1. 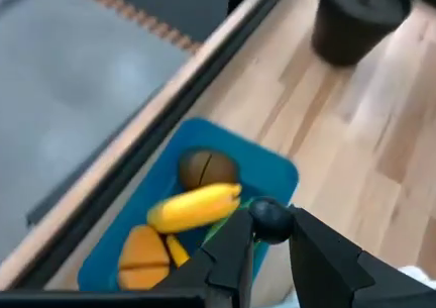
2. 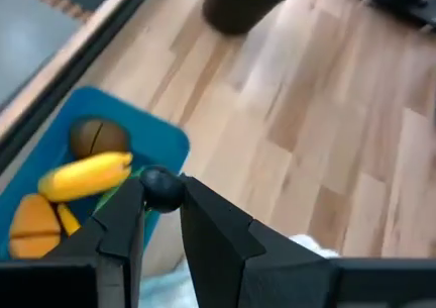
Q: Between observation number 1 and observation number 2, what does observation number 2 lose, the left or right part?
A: left
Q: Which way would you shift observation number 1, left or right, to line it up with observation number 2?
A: left
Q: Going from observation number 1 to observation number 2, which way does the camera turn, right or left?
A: right
